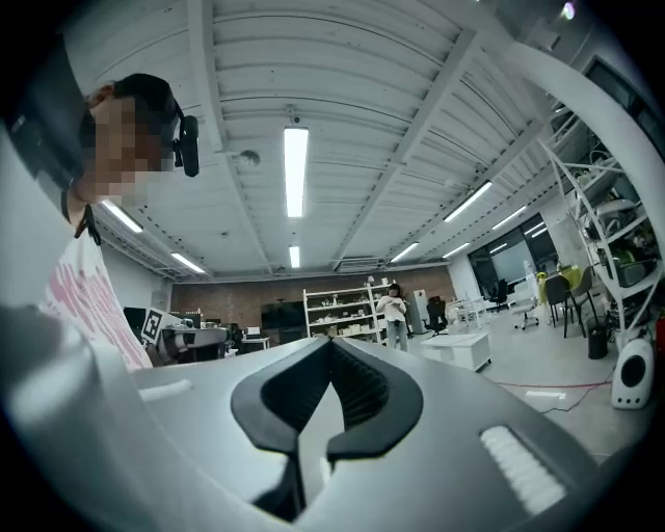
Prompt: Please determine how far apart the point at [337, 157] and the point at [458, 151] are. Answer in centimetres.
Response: 184.2 cm

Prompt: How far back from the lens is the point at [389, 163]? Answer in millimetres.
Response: 1637 mm

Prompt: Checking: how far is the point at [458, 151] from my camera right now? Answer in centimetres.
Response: 167.1 cm

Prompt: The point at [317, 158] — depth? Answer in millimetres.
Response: 1752 mm

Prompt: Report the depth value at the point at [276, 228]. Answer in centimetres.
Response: 298.3 cm

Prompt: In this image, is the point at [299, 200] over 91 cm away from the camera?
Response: Yes

